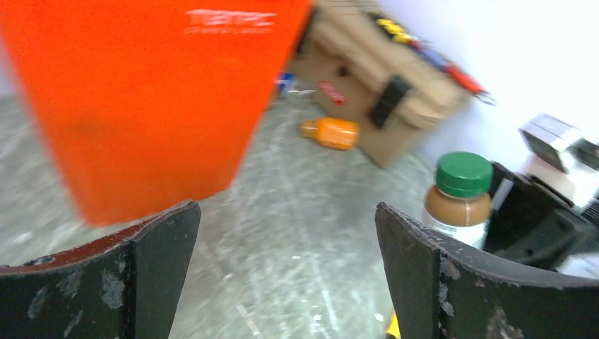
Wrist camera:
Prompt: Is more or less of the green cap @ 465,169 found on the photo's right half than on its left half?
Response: more

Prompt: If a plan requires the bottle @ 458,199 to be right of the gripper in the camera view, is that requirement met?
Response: yes

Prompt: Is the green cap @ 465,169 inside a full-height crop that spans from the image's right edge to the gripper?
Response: yes

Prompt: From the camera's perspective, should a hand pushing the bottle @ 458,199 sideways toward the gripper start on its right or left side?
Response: right

